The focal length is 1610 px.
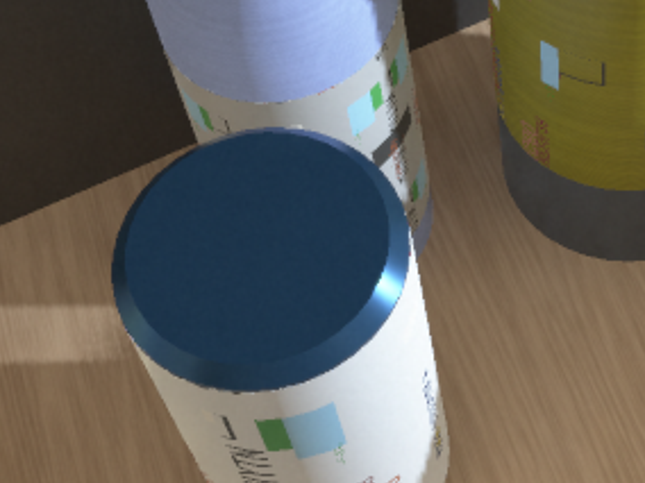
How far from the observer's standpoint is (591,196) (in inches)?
17.50

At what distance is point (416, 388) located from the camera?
0.380m

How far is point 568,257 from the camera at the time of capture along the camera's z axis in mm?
475

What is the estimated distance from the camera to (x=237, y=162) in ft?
1.183

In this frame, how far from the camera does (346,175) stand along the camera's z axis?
13.97 inches

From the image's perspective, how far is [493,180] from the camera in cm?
49.2

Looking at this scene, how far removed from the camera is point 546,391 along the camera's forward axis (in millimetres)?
455

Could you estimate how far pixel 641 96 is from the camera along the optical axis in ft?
1.308
